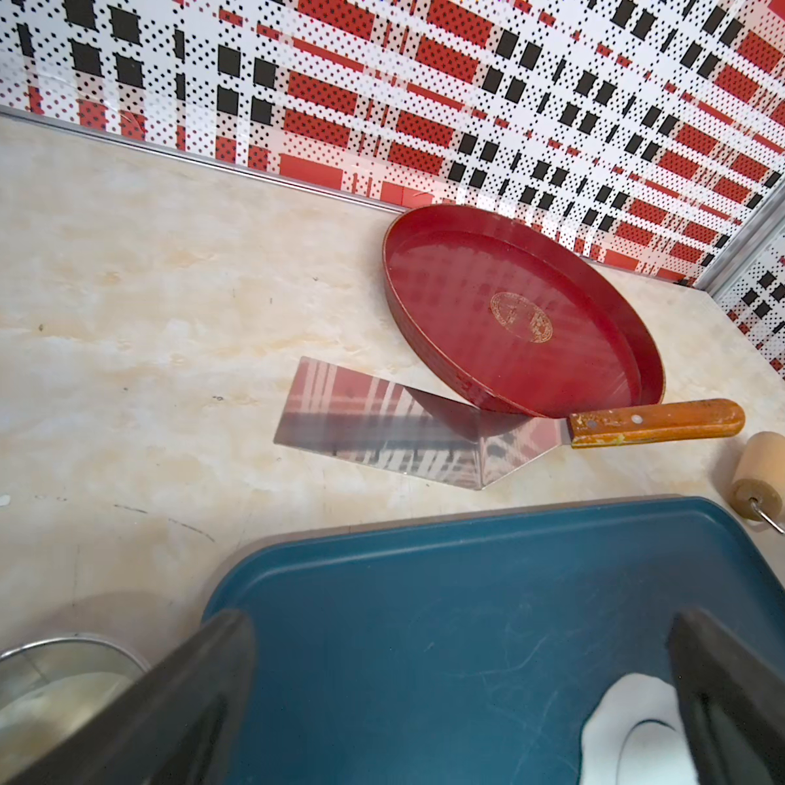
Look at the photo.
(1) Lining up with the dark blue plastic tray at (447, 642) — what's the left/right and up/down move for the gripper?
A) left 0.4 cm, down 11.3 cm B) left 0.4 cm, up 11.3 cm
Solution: A)
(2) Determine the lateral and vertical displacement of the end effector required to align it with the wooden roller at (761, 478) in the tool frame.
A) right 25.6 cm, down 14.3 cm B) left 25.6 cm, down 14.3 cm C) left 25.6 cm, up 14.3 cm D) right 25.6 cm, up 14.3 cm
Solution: A)
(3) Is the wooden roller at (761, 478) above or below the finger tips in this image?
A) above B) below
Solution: A)
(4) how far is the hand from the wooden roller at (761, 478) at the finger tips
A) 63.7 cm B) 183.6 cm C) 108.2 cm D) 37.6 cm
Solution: D)
